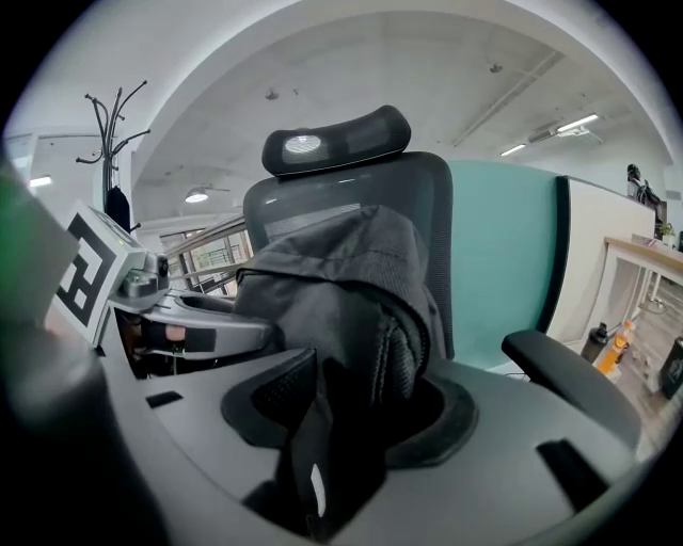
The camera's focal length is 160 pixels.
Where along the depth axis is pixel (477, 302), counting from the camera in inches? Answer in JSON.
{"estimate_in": 17}
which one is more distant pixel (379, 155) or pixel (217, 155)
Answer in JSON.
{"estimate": "pixel (217, 155)"}
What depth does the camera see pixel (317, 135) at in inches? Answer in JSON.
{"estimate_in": 14}
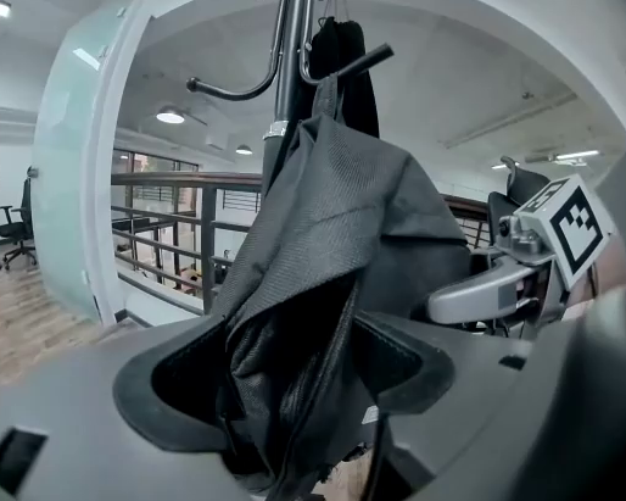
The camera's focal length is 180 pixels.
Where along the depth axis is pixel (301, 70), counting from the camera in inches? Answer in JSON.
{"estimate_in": 6}
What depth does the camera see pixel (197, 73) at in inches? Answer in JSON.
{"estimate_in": 77}
